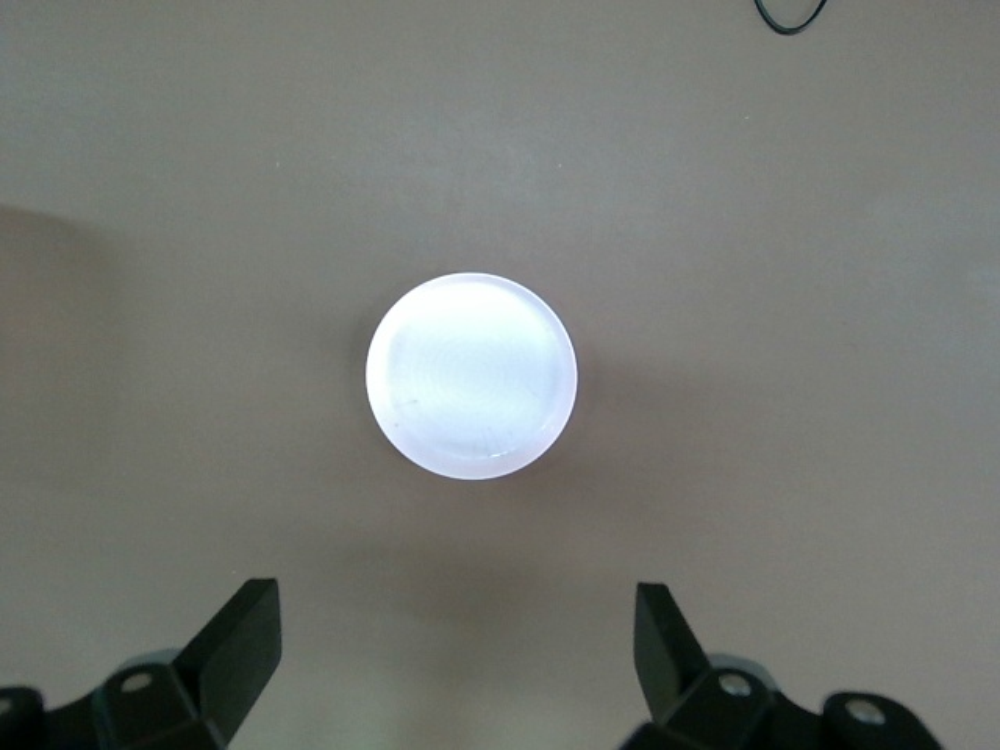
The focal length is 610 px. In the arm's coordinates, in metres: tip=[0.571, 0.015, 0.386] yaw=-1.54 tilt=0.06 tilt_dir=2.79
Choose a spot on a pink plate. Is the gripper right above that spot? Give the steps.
Pink plate: pixel (469, 375)
Where the gripper would land: (497, 369)
Error right in the image ~ -0.025 m
Error up in the image ~ -0.005 m
Image right, in the arm's axes = (cos(yaw), sin(yaw)) = (cos(-1.54), sin(-1.54)) = (0.031, -1.000)
Image up, in the arm's axes = (-sin(yaw), cos(yaw)) = (1.000, 0.031)
Move = error right * image right + error up * image up = -0.025 * (0.031, -1.000) + (-0.005) * (1.000, 0.031) = (-0.006, 0.025) m
New position = tip + move = (0.571, 0.015) + (-0.006, 0.025) = (0.565, 0.040) m
Distance to move = sqrt((-0.006)**2 + 0.025**2) = 0.026 m
Lined up (within 0.02 m)? 0.026 >= 0.02, so no
